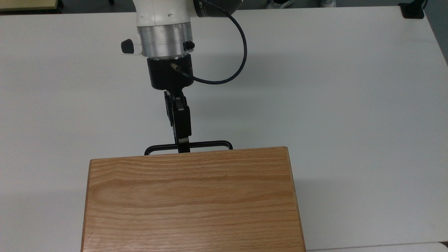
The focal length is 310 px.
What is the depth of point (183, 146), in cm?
56.2
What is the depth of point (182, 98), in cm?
52.7
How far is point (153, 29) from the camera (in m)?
0.480
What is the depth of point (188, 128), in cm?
53.0
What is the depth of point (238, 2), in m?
0.558
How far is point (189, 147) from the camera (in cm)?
57.3
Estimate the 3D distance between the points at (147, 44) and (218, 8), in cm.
14.7
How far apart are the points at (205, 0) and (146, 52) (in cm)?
13.9
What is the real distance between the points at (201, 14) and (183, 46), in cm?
10.7
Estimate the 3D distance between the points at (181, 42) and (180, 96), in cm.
8.8
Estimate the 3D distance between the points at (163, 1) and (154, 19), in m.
0.029
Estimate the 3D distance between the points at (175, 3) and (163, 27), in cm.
4.0
